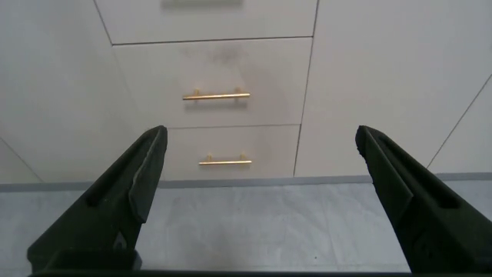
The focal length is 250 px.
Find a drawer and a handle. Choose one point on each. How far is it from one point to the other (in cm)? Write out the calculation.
Drawer: at (260, 65), depth ≈ 51.3 cm
Handle: at (240, 95), depth ≈ 55.4 cm
Offset in the image plane ≈ 6.7 cm
Depth offset = 55.4 - 51.3 = 4.1 cm
Total distance = sqrt(offset in the image plane^2 + depth offset^2) = sqrt(6.7^2 + 4.1^2) = 7.9 cm
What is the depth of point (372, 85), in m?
0.552
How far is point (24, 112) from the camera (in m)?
0.602
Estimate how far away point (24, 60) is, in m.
0.506
